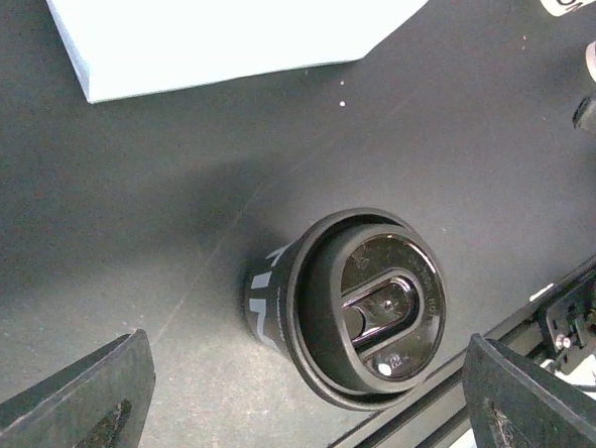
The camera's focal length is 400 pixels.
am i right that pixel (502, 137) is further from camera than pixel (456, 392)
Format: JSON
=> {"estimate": true}
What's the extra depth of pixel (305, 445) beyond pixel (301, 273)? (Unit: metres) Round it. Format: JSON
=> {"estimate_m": 0.09}
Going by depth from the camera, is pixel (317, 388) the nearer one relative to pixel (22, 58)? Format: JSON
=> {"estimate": true}
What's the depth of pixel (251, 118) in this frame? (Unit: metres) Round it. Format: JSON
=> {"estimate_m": 0.27}
